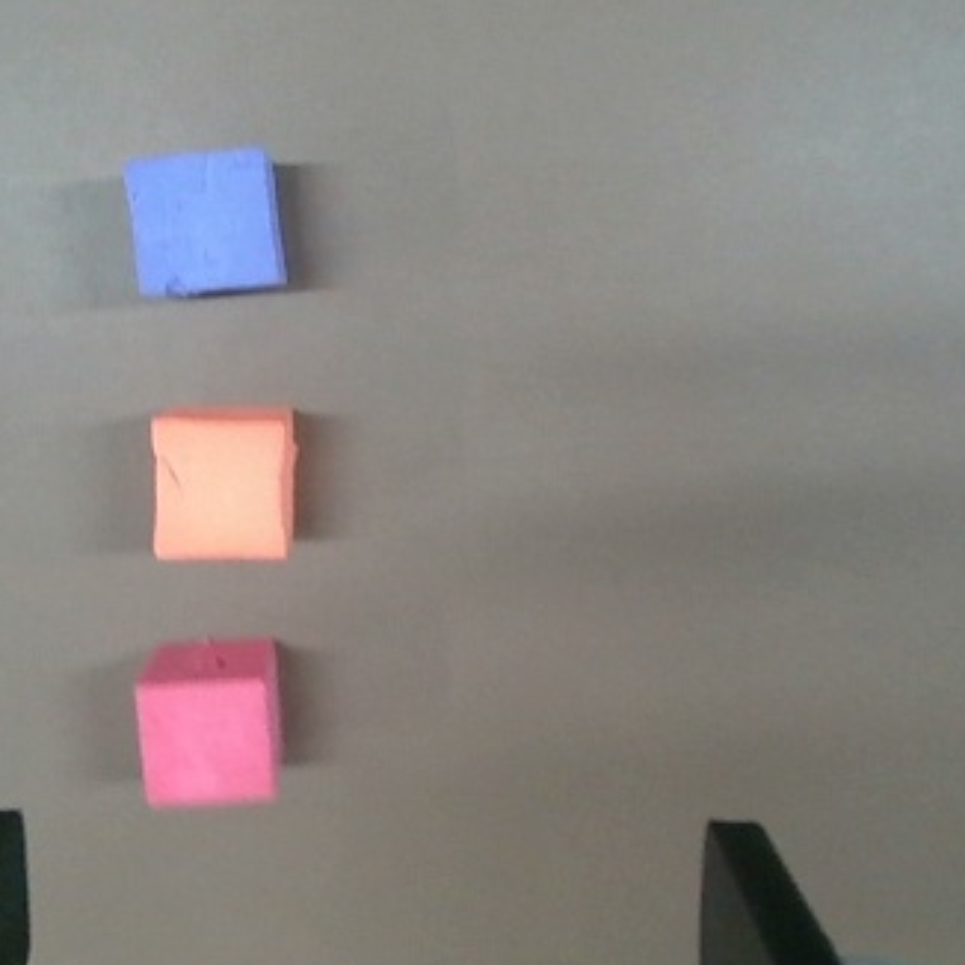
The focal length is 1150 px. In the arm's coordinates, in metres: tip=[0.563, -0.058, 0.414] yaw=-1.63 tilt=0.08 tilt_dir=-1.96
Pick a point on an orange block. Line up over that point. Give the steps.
Orange block: at (223, 460)
Spot straight below the gripper: (359, 482)
Error right in the image ≈ -0.060 m
Error up in the image ≈ 0.019 m
Image right, in the arm's axes = (cos(yaw), sin(yaw)) = (cos(-1.63), sin(-1.63)) = (-0.059, -0.998)
Image up, in the arm's axes = (-sin(yaw), cos(yaw)) = (0.998, -0.059)
Move = error right × image right + error up × image up = -0.060 × (-0.059, -0.998) + 0.019 × (0.998, -0.059) = (0.023, 0.059) m
Goal = tip + move = (0.563, -0.058) + (0.023, 0.059) = (0.586, 0.001) m
Distance to move = √(0.023² + 0.059²) = 0.063 m
Lined up before the move (within 0.02 m)? 0.063 ≥ 0.02, so no
